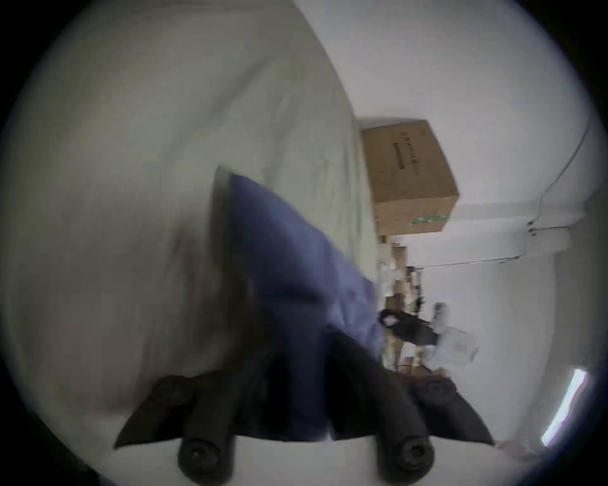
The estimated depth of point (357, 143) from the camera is 678 mm.
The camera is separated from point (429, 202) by 770 mm.
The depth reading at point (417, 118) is 843 mm.
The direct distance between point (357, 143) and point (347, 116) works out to 157 mm.
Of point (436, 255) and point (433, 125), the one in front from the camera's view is point (433, 125).
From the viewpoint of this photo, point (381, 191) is 869 mm away.
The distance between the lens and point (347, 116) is 542 mm.
